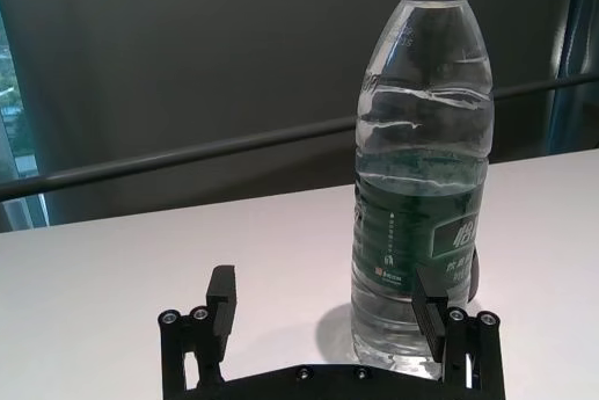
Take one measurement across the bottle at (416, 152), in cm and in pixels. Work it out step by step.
Real size ≈ 5.8 cm
Opposite edges: (357, 148), (486, 158)
Size in the image = √((486 - 357)² + (158 - 148)²) = 129 px
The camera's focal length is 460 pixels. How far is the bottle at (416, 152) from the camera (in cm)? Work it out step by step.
Distance from the camera = focal length × real size / size in the image = 460 × 5.8 / 129 = 20.7 cm
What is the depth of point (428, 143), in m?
0.193
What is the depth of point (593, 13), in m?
1.158
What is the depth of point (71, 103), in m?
0.784
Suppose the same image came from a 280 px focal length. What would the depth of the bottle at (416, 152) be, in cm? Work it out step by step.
Distance from the camera = focal length × real size / size in the image = 280 × 5.8 / 129 = 12.6 cm
